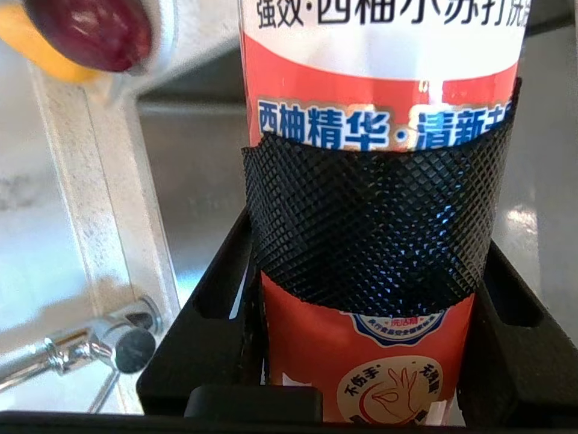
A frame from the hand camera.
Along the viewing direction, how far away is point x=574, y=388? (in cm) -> 7 cm
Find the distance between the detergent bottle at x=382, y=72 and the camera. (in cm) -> 6 cm
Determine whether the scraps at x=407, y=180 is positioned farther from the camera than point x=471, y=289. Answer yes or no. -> The camera can't see the scraps from here.
